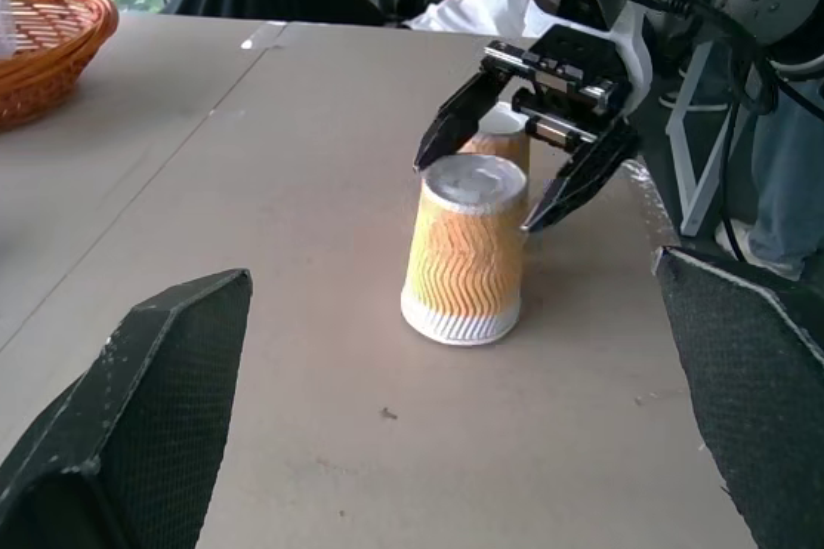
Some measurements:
(1) Ignore everything else; how wide is the cup at pixel [462, 301] (inches)? No need to be exact.
Solution: 2in.
(2) Give me a length estimate for the cup at pixel [462, 301]. Answer in inches. No need to be exact.
Solution: 4in.
(3) How far into the scene is the cup at pixel [462, 301], counting from the camera (inches)? No need to be exact.
Solution: 12in.
